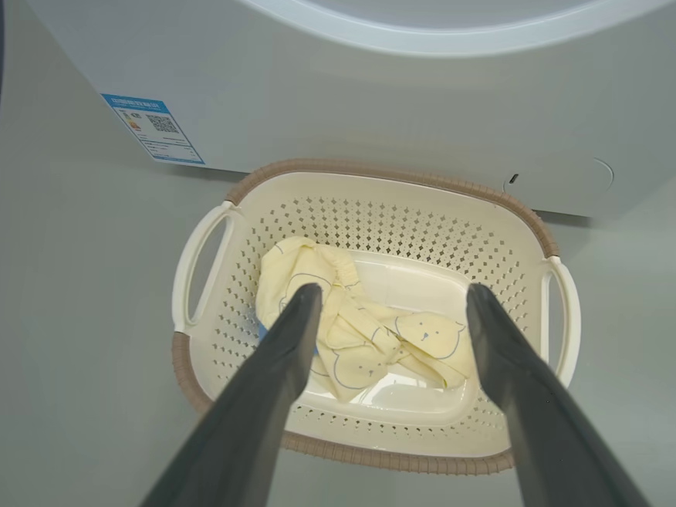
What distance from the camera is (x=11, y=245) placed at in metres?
0.49

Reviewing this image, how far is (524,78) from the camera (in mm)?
275

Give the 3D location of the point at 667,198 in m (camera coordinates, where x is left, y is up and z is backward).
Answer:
(-0.474, 0.078, -0.478)

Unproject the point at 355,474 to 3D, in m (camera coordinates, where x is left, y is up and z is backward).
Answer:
(-0.019, -0.229, -0.403)

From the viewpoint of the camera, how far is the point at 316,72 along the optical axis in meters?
0.30

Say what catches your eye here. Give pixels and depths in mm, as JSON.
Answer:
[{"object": "blue sticker", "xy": [153, 128], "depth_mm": 399}]

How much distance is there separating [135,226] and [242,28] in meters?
0.31

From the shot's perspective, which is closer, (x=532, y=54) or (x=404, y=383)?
(x=532, y=54)

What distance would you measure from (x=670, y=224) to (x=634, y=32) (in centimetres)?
37.7

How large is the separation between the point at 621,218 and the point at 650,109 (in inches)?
9.24

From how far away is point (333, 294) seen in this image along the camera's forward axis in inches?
15.51

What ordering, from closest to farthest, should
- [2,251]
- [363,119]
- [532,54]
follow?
[532,54]
[363,119]
[2,251]

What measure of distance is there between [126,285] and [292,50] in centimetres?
34.4

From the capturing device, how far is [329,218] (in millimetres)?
403

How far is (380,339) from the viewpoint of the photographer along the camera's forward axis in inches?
15.18

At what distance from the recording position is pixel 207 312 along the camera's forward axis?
0.32 metres

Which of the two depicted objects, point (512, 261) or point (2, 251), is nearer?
point (512, 261)

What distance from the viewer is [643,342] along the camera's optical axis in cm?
42.0
